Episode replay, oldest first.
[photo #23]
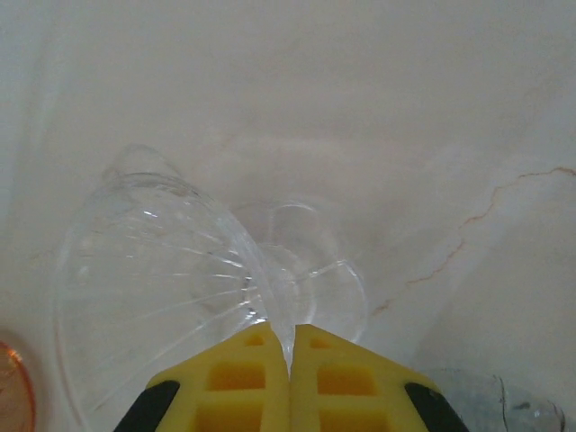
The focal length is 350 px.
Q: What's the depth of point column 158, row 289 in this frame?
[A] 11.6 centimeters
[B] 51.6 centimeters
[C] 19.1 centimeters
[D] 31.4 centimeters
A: [C]
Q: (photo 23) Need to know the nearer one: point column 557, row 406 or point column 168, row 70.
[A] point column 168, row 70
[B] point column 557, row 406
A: [B]
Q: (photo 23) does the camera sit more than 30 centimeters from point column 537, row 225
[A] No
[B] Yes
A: [A]
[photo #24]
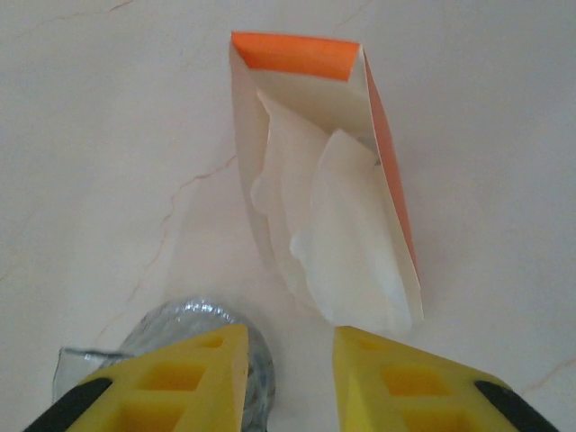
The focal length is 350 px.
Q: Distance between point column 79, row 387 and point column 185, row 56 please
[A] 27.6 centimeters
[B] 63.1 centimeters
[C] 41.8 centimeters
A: [A]
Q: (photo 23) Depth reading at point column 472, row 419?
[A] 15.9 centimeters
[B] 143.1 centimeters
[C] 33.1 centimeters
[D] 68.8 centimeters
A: [A]
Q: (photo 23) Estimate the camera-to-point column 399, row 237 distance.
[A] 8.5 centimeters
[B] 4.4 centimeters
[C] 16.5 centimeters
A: [C]
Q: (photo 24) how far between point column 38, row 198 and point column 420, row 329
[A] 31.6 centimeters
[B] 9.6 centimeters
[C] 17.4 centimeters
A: [A]
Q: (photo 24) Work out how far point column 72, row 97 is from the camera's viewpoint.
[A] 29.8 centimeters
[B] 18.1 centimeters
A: [A]
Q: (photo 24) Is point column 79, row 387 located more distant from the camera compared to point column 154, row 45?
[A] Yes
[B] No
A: [B]
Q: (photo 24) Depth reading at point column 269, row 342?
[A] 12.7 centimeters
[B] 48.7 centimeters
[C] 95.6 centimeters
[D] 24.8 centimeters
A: [D]
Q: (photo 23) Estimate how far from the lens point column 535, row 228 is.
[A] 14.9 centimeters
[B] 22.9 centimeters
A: [A]
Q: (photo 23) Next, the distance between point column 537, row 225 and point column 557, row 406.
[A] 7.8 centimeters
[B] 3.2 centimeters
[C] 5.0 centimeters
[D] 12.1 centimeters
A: [A]
